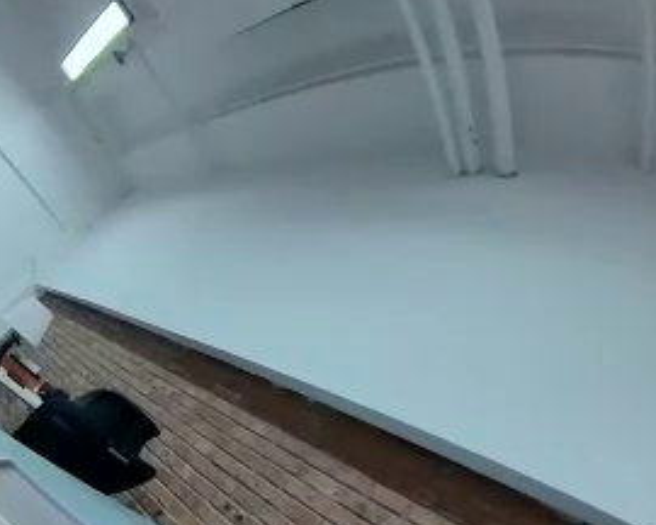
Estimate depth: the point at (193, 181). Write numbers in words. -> three hundred fifty-three centimetres
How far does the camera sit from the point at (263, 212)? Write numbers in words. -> two hundred thirty-two centimetres
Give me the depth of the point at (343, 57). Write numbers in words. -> two hundred twenty-nine centimetres
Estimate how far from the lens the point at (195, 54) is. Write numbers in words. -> two hundred seventy-four centimetres
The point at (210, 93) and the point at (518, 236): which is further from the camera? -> the point at (210, 93)
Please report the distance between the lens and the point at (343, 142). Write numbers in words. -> two hundred fifty-seven centimetres
